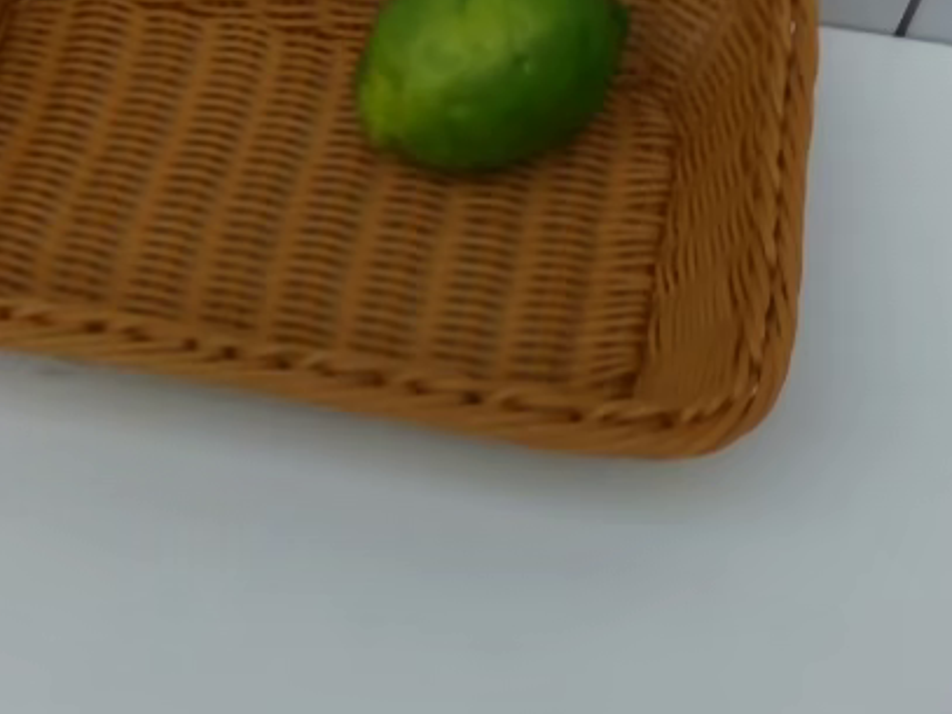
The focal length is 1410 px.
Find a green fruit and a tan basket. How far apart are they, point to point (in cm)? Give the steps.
Green fruit: pixel (492, 55), depth ≈ 43.8 cm
Tan basket: pixel (54, 125), depth ≈ 48.8 cm
Difference across the image ≈ 14.9 cm
Depth difference = 48.8 - 43.8 = 5.0 cm
Total distance = sqrt(difference across the image^2 + depth difference^2) = sqrt(14.9^2 + 5.0^2) = 15.7 cm
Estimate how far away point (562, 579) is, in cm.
42.0
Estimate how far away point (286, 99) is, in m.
0.498
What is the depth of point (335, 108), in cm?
49.8
